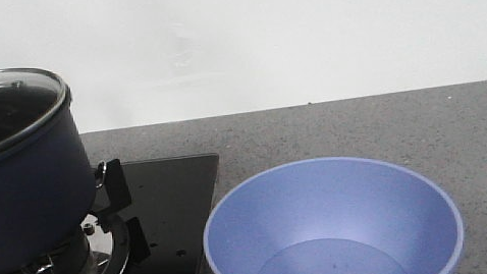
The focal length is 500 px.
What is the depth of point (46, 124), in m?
0.32
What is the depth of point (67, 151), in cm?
34.3
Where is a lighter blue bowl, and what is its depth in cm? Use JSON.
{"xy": [362, 232], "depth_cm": 36.6}
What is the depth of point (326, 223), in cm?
37.6
